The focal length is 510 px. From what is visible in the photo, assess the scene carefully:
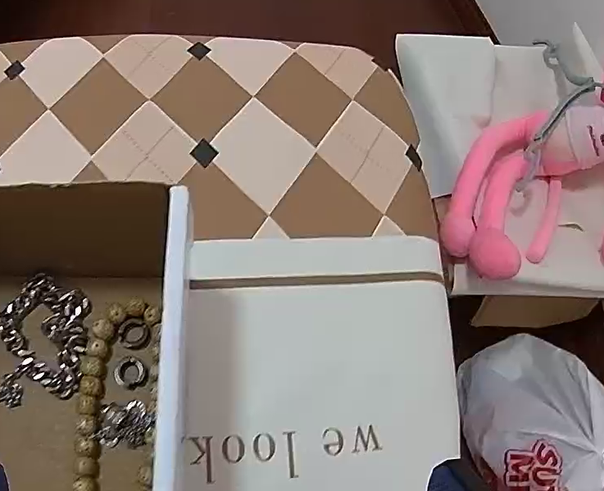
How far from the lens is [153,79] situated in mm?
285

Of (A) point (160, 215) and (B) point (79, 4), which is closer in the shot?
(A) point (160, 215)

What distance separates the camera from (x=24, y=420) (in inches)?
7.17

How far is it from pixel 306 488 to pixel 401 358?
74 millimetres

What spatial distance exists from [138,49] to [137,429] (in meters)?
0.233

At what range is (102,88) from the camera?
278 mm

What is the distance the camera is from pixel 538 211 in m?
0.642

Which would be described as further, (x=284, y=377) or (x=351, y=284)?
(x=351, y=284)

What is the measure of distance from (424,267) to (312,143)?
0.091m

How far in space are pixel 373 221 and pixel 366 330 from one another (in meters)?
0.059

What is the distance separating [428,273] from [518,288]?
37.0 cm

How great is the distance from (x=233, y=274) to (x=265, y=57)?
153 mm

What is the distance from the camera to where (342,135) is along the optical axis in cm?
28.6

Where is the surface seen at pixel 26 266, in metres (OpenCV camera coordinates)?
(-0.122, 0.007, 0.202)

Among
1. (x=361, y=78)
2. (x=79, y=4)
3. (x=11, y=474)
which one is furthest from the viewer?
(x=79, y=4)

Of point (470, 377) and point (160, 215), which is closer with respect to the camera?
point (160, 215)

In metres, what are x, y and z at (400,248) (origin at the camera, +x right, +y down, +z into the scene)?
(0.050, 0.001, 0.256)

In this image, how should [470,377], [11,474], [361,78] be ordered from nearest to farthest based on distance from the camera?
[11,474] → [361,78] → [470,377]

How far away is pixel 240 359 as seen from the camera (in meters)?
0.215

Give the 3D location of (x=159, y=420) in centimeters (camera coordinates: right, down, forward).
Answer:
(-3.9, 4.8, 12.9)

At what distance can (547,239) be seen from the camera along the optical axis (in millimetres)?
595

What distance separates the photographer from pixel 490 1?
102.2 centimetres

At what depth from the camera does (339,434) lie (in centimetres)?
20.6
